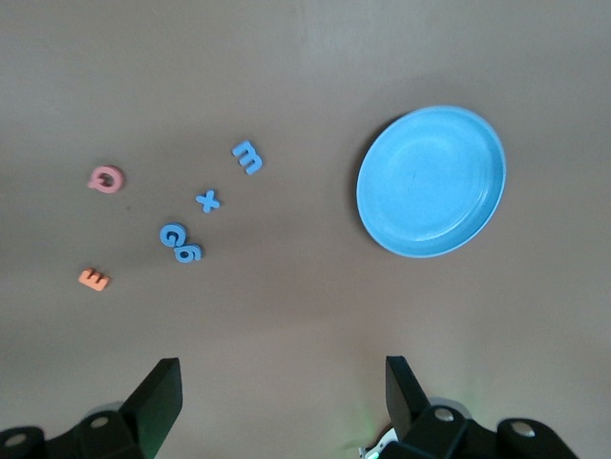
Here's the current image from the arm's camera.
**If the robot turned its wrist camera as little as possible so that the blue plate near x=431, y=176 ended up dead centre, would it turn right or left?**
right

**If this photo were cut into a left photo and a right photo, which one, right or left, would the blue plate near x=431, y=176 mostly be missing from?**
left

